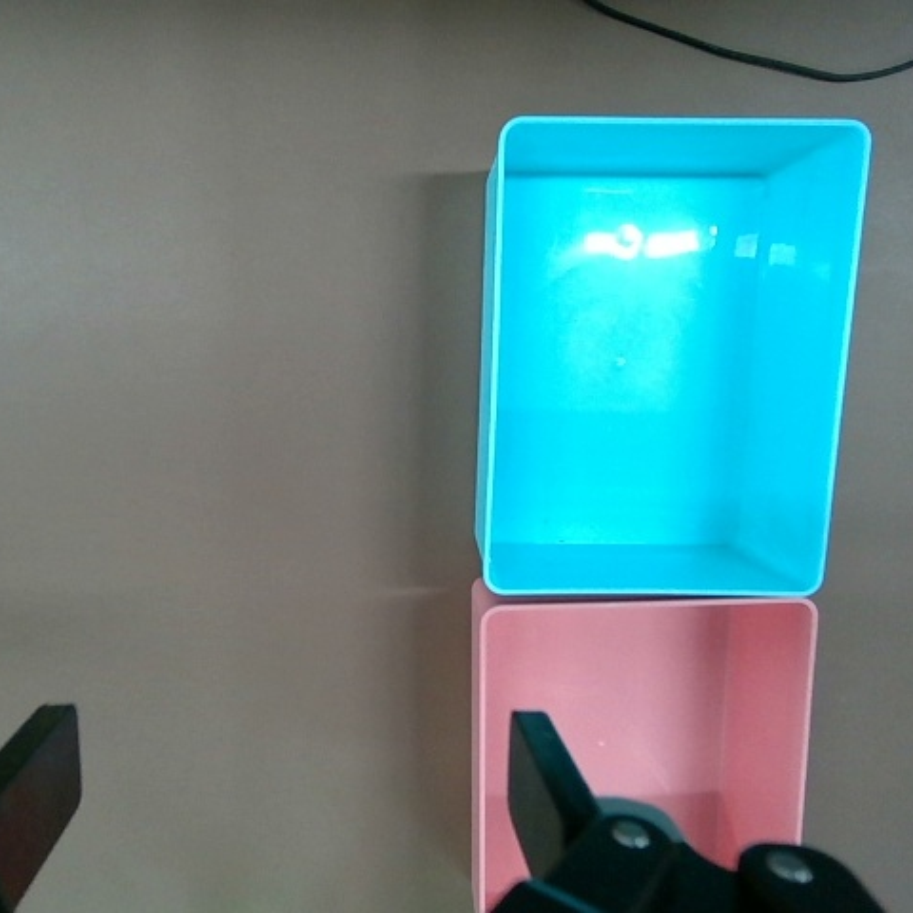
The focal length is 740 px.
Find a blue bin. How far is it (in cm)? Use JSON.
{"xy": [672, 257], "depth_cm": 58.3}
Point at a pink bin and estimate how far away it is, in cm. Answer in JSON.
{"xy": [676, 702], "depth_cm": 63.3}
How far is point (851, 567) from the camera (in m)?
0.616
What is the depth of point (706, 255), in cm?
58.3
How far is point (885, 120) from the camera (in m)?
0.566
